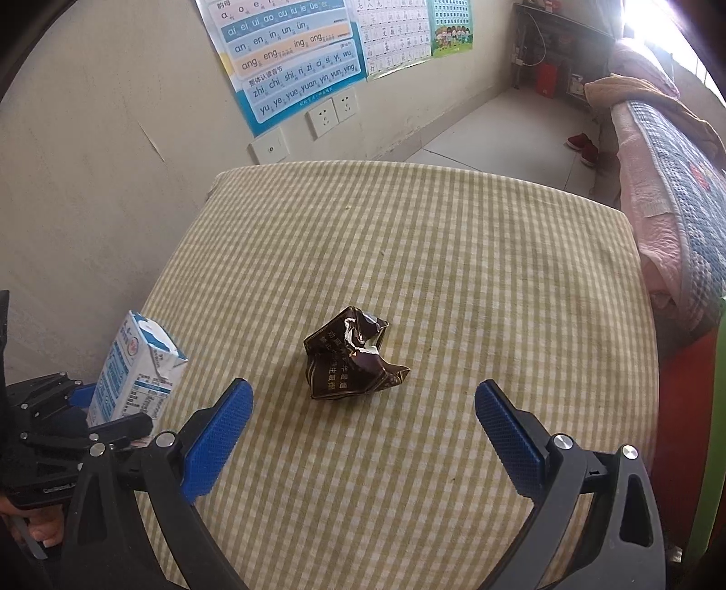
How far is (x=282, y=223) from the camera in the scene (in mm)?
269

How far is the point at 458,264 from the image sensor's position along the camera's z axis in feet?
0.701

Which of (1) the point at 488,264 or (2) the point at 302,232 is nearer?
(1) the point at 488,264

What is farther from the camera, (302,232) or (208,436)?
(302,232)

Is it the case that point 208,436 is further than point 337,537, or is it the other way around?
point 337,537

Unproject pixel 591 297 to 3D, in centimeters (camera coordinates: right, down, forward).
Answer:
(19.2, -0.7, 17.8)

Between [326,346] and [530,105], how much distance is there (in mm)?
1926

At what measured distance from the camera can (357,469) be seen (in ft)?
0.520

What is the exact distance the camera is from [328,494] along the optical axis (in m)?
0.153

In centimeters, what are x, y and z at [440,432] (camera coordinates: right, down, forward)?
(4.9, 8.1, 16.1)

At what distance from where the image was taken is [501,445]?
82mm

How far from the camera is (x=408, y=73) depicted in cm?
70.0

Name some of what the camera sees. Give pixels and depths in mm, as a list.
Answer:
- crumpled dark brown wrapper (354, 359): 153 mm

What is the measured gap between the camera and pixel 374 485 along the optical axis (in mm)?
152

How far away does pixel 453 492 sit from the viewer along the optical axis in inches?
5.55

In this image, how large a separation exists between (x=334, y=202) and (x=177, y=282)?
0.641ft

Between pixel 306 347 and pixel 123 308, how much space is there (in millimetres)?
569

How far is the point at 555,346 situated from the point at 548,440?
0.450 feet
